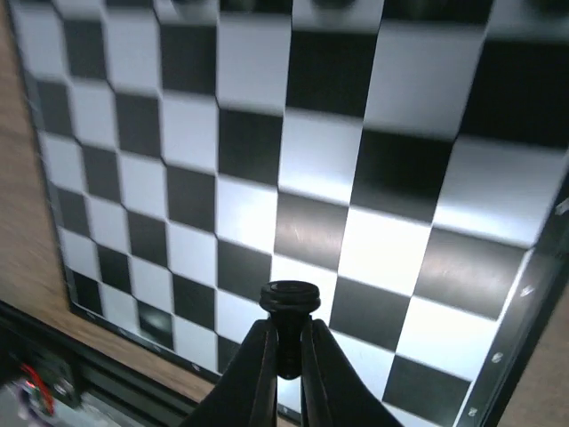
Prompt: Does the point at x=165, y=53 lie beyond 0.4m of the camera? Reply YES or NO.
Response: NO

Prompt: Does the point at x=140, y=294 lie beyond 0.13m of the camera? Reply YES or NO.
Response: YES

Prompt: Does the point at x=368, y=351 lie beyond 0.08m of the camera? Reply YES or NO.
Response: YES

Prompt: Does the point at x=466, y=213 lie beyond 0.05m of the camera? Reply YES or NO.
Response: YES

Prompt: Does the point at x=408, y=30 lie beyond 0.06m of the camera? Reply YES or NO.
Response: YES

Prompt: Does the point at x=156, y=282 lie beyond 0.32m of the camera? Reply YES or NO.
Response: NO

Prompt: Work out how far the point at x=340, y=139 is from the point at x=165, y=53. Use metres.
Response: 0.09m

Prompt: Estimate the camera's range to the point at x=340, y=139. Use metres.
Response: 0.13m

